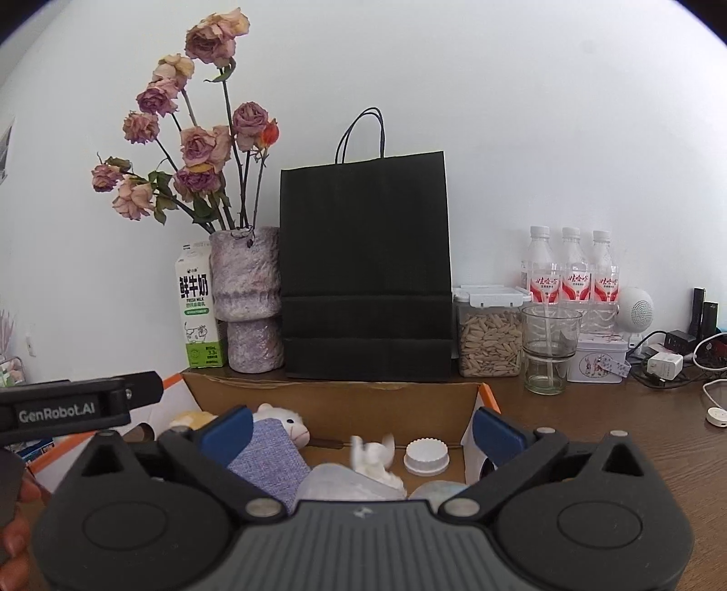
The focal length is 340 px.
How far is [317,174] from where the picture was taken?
1.537 ft

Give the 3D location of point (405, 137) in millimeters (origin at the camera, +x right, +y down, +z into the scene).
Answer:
(71, -328, 513)

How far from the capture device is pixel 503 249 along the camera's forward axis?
52.7 cm

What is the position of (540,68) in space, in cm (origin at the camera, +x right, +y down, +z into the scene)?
(32.9, -48.4, 42.5)

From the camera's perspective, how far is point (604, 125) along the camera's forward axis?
0.425 m

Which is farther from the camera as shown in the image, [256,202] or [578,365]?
[256,202]

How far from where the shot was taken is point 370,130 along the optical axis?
1.656 feet

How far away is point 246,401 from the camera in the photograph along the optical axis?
1.110 feet

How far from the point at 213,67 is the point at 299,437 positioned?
77.8 centimetres

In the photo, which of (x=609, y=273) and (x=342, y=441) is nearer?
(x=342, y=441)

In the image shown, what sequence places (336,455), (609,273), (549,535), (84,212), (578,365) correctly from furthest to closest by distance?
(84,212) > (609,273) > (578,365) > (336,455) > (549,535)

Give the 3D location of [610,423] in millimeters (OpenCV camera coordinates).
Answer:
(288, 111, 307)

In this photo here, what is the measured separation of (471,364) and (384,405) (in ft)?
0.720

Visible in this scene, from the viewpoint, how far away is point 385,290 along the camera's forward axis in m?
0.472

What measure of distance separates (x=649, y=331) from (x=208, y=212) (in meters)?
0.820

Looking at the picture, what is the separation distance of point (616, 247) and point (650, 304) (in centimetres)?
12.1

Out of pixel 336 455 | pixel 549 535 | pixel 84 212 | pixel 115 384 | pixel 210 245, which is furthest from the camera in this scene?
pixel 84 212

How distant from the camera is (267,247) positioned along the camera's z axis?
0.516 metres

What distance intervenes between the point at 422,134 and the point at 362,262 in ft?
0.860

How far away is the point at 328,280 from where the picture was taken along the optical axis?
48.9cm

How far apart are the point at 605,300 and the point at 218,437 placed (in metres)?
0.587

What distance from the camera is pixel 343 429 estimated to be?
324 millimetres

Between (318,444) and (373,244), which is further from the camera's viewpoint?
(373,244)
